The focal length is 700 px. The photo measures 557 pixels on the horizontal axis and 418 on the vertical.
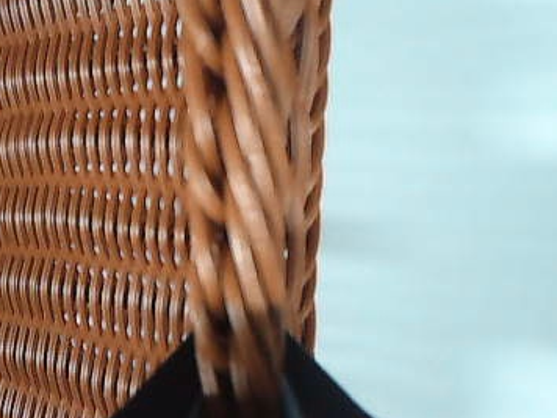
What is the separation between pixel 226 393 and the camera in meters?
0.104

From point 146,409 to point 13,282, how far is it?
143 mm

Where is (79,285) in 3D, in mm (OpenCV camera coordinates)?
(-58, 22, 203)

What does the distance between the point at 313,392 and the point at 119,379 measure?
0.104 meters

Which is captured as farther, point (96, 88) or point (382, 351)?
point (382, 351)

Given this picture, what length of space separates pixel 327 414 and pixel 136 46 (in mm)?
127

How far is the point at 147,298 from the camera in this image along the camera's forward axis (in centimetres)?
18.6

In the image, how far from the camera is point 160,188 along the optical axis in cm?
18.4

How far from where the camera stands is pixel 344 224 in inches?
11.73

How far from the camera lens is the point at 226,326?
0.341 ft

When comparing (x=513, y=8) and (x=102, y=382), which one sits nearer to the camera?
(x=102, y=382)

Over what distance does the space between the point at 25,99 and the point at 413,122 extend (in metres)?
0.155

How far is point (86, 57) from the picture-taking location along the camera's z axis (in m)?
0.200

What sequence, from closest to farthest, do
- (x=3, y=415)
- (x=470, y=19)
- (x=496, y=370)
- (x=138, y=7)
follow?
(x=138, y=7) → (x=3, y=415) → (x=496, y=370) → (x=470, y=19)

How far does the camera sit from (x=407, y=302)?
283 mm

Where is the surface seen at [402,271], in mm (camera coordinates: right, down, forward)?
(50, 25, 285)

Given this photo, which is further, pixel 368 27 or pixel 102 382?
pixel 368 27

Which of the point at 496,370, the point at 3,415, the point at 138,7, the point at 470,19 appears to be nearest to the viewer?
the point at 138,7

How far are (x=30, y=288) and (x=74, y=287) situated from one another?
2.1 cm

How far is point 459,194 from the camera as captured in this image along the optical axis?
282 mm

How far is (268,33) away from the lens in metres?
0.100

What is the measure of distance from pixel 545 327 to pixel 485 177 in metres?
0.060

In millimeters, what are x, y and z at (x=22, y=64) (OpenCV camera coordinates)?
(-80, -45, 218)
